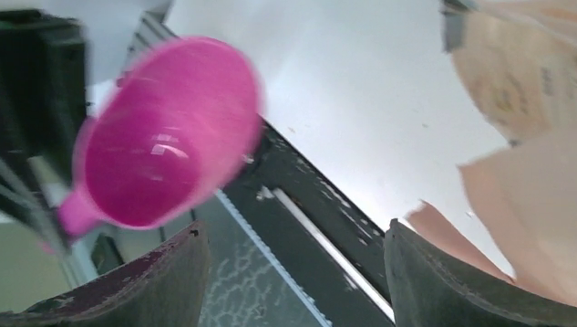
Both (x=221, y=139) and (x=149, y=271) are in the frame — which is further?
(x=221, y=139)

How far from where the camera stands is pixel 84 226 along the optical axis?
0.219m

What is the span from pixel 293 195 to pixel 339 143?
0.291 feet

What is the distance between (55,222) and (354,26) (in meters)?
0.367

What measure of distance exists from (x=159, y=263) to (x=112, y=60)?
30.00 inches

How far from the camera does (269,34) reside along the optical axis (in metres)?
0.543

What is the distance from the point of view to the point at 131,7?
0.723 m

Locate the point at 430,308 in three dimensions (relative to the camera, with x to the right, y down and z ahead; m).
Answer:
(0.035, 0.036, 0.095)

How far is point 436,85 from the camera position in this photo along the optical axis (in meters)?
0.392

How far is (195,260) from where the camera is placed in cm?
12.5

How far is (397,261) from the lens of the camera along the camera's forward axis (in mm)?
127

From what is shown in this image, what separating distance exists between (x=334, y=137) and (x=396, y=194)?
0.102 meters

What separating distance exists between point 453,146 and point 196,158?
290 mm

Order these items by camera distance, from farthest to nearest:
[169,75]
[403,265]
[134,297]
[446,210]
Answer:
[446,210] → [169,75] → [403,265] → [134,297]

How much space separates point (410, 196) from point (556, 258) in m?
0.223

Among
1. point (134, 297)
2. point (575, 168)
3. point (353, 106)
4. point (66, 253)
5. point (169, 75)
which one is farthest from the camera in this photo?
point (353, 106)

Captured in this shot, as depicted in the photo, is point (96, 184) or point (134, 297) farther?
point (96, 184)

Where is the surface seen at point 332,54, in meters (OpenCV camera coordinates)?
(0.053, -0.129, 0.474)

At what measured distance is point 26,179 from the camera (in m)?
0.214

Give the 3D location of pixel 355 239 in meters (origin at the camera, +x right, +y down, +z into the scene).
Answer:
(0.074, 0.085, 0.432)

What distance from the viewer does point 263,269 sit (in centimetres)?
50.9

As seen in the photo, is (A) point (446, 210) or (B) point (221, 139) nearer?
(B) point (221, 139)

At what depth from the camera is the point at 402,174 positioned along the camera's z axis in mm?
406
